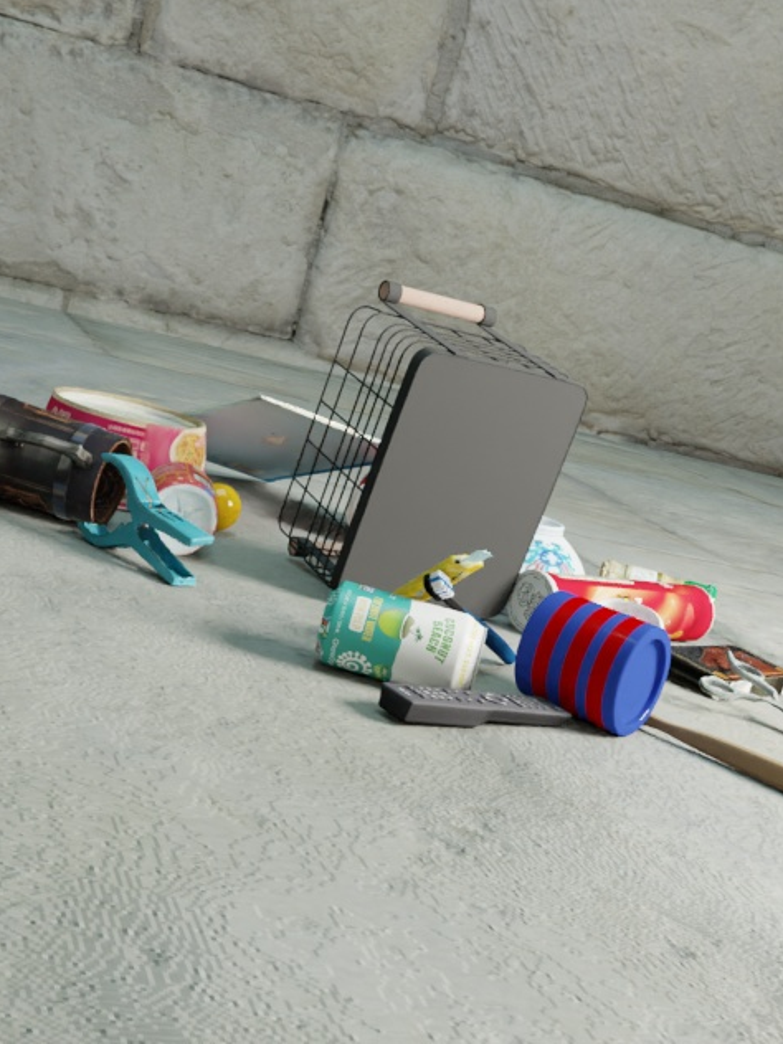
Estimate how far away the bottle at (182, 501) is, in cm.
120.9
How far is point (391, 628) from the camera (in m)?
0.933
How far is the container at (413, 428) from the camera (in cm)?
119.9
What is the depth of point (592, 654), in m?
0.973
